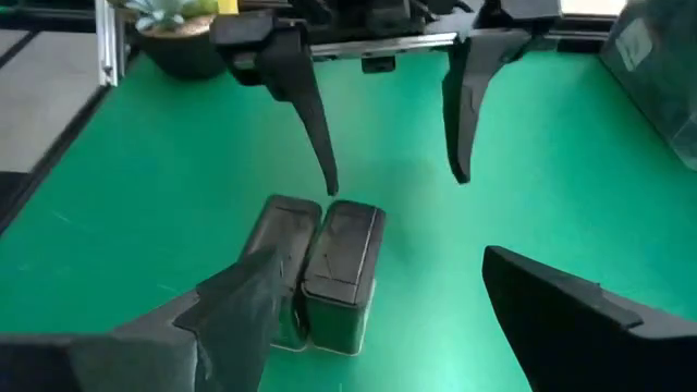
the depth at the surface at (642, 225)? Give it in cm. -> Around 29.2 cm.
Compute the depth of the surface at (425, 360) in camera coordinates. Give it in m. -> Around 0.220 m.
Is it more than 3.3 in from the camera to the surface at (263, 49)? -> Yes.
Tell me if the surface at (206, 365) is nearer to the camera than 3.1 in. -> Yes.
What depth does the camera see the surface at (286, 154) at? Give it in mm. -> Around 337 mm.
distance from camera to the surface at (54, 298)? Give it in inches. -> Around 9.4 in.
